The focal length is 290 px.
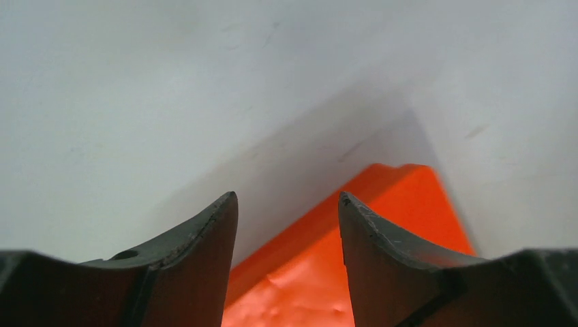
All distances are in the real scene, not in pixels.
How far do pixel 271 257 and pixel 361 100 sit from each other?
14.9 centimetres

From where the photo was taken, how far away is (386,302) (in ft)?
0.25

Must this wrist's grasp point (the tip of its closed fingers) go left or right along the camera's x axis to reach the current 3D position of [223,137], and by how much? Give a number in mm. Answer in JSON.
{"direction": "left", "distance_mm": 49}

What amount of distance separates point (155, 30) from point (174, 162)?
9.1 centimetres

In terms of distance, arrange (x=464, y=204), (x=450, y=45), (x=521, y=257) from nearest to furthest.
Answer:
(x=521, y=257)
(x=450, y=45)
(x=464, y=204)

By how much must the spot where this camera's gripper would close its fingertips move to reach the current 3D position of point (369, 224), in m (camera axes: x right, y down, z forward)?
(0.028, 0.002, -0.051)

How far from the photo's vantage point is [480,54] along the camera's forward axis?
11.13 inches

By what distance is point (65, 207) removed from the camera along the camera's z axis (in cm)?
19.7

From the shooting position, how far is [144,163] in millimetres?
208

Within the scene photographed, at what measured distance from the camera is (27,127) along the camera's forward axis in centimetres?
18.4

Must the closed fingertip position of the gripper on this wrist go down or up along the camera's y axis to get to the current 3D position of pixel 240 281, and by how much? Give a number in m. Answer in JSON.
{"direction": "down", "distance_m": 0.066}

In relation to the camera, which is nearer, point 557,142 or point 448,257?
point 448,257

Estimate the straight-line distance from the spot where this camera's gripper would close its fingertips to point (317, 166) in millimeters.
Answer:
103

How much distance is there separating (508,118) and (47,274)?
1.251ft

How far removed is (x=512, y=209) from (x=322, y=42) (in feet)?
0.95

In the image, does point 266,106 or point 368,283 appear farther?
point 266,106

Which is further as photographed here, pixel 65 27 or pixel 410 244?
pixel 65 27

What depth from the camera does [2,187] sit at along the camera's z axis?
7.30 inches

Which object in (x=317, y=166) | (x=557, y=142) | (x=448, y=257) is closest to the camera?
(x=448, y=257)

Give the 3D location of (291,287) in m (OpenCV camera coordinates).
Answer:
(0.001, 0.085, 0.200)

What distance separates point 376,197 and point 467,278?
0.16 meters

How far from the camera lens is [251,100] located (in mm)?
224

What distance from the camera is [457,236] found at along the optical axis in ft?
0.74

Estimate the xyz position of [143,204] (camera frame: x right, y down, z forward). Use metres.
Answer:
(-0.107, 0.029, 0.212)

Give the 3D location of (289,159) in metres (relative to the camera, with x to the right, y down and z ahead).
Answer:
(-0.001, -0.004, 0.240)

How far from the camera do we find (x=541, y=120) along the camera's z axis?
323mm

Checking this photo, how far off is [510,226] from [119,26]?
42.5 centimetres
